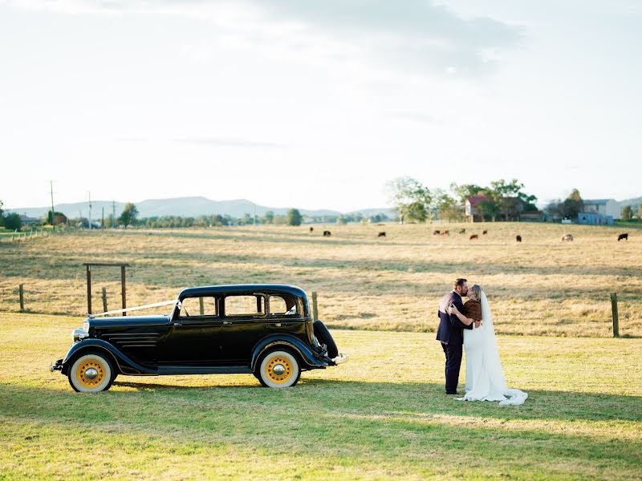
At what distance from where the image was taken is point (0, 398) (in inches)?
464

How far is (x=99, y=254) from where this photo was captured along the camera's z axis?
62.1 meters

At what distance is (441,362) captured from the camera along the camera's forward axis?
52.1 ft

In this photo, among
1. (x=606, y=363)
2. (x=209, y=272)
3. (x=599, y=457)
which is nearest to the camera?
(x=599, y=457)

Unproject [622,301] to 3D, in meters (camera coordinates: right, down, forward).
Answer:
(13.54, 2.76, 29.01)

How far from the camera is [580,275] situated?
3924 cm

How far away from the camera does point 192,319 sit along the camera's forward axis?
12.5 meters

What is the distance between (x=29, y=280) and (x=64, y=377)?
111ft

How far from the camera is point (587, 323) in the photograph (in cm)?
2463

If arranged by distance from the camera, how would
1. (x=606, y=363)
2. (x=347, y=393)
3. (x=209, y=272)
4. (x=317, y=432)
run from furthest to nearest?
(x=209, y=272), (x=606, y=363), (x=347, y=393), (x=317, y=432)

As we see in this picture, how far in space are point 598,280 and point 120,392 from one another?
31.1 meters

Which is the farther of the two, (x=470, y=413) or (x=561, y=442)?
(x=470, y=413)

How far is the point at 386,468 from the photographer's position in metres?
7.44

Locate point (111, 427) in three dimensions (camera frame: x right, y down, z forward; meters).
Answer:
(-3.06, 2.74, 9.53)

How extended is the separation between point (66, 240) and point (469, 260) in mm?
48409

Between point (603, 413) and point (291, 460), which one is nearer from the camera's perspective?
point (291, 460)

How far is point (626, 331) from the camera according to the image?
22.0m

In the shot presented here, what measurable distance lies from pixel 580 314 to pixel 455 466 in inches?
840

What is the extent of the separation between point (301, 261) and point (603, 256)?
24867 mm

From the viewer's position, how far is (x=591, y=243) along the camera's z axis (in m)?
67.5

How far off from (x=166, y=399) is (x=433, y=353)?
843 centimetres

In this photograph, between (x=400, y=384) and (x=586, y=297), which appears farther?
(x=586, y=297)

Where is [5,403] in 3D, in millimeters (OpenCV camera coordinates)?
(-5465, 2827, 11303)
